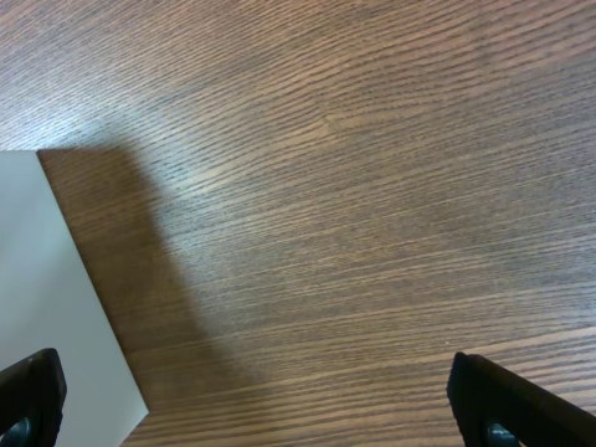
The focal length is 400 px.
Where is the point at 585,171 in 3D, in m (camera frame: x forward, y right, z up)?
(0.183, 0.124, 0.022)

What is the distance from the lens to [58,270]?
8.89 inches

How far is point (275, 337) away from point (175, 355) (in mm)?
68

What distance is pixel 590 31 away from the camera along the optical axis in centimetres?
17.3

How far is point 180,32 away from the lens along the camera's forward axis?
0.207 m

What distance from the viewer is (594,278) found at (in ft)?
0.626

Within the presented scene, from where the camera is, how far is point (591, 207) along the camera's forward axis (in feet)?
0.609

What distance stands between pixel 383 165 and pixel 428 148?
2.2 centimetres

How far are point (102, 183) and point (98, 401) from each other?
0.416 feet

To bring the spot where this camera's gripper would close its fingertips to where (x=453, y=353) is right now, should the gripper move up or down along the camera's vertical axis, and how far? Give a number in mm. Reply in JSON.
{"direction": "down", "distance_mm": 31}

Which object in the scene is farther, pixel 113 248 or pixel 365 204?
pixel 113 248

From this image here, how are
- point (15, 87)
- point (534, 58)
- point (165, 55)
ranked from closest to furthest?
point (534, 58) → point (165, 55) → point (15, 87)

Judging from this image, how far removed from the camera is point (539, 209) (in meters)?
0.190

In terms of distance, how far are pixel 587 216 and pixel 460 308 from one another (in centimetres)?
6.8

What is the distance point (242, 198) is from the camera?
0.217 m

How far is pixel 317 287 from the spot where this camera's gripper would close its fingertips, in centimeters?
12.5

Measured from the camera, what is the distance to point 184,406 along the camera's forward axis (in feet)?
0.828

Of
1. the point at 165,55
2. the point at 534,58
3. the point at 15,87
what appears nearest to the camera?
the point at 534,58

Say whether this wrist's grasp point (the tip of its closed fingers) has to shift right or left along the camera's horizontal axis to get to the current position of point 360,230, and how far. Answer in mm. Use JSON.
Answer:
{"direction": "right", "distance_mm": 39}

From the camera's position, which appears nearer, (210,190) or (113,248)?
(210,190)

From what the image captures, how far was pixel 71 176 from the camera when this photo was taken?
237 millimetres

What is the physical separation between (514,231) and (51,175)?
260mm

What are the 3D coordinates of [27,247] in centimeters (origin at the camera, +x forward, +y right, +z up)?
(21.0, -14.9, -1.3)

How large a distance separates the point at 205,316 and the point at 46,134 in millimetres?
148

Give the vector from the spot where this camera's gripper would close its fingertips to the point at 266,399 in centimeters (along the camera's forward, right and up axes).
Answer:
(14.4, -1.1, -7.0)

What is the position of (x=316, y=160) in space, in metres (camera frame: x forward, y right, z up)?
(0.205, 0.009, 0.032)

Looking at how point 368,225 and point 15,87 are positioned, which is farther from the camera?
point 15,87
